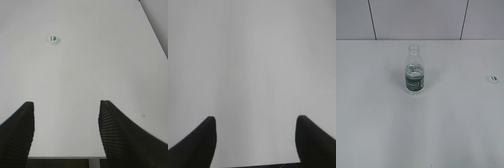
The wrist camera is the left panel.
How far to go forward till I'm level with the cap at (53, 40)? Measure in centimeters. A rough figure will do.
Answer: 41 centimeters
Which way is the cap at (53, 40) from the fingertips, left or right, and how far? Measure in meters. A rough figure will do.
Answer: 0.03 meters left
